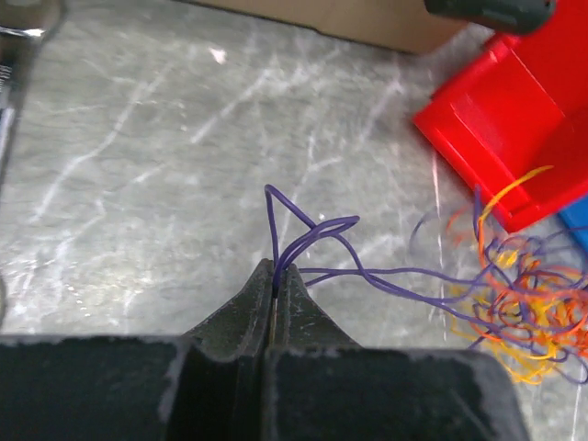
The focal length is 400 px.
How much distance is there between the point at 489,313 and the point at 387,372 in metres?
0.319

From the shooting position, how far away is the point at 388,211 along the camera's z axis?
0.991 ft

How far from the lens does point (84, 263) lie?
0.231 m

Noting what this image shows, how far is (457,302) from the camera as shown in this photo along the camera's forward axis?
1.006 feet

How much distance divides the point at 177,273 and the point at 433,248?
0.192 m

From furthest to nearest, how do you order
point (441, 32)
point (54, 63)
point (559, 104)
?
point (559, 104), point (441, 32), point (54, 63)

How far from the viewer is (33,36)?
242mm

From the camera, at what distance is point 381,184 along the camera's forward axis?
1.000ft

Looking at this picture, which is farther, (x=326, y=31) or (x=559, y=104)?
(x=559, y=104)

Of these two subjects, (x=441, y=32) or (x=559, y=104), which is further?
(x=559, y=104)

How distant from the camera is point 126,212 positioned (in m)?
0.243

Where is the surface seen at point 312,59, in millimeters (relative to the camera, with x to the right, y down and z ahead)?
(15, -125, 307)

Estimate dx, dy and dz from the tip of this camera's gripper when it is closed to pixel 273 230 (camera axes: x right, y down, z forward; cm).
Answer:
(-0.9, -1.2, 11.9)

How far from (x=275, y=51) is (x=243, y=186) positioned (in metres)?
0.108

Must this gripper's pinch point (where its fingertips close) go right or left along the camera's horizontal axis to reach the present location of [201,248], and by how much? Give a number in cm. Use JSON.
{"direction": "left", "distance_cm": 5.4}

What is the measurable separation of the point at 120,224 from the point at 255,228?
0.275ft

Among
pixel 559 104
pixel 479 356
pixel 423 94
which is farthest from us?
pixel 559 104

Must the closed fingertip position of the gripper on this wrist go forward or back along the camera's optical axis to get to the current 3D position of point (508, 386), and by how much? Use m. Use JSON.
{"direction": "back", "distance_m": 0.116}

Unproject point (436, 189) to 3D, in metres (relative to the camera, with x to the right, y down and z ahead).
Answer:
(0.116, -0.025, 0.320)

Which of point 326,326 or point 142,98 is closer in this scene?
point 326,326

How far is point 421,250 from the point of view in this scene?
30.5 cm

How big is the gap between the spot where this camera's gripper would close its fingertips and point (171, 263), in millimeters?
120

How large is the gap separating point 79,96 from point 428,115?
0.771 ft

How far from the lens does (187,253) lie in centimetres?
25.0

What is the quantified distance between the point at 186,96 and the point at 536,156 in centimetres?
30.7

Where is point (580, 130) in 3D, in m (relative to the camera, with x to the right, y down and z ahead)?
(0.247, -0.078, 0.337)

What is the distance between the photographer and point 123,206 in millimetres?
243
